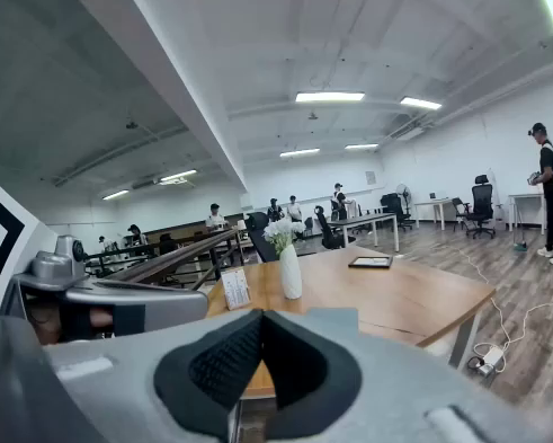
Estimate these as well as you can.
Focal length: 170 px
**Roughly how far is the spot at pixel <293, 192> from the spot at pixel <409, 248> in the actual scene (m)? Tell me briefly.**
Going straight from the spot at pixel <293, 192> to the spot at pixel <409, 248> covers 3.80 m.

**Roughly how far is the spot at pixel <265, 115> from the spot at pixel <223, 308> in the actual scene (m)? Tell me briefly.**
Going straight from the spot at pixel <265, 115> to the spot at pixel <223, 308> covers 3.97 m.

**Roughly how far is the spot at pixel <400, 241> from the spot at pixel <315, 329> in the actual scene (m)? Tell me briefly.**
Going straight from the spot at pixel <400, 241> to the spot at pixel <315, 329> covers 4.69 m.

**Distance of the spot at pixel <265, 115> from the lens (m)? Tell me briefly.**
Along the camera's viewing axis, the spot at pixel <265, 115> is 3.48 m out.

**Say whether the spot at pixel <223, 308> is located less than 1 m from the camera that shot this.**
Yes.

**Is it the case that the spot at pixel <293, 192> lies farther from the camera than the spot at pixel <409, 248>?**
Yes.

**How far away from the viewer does the spot at pixel <315, 329> sit (m)? Tell me briefly.**
Looking through the camera, the spot at pixel <315, 329> is about 0.08 m away.

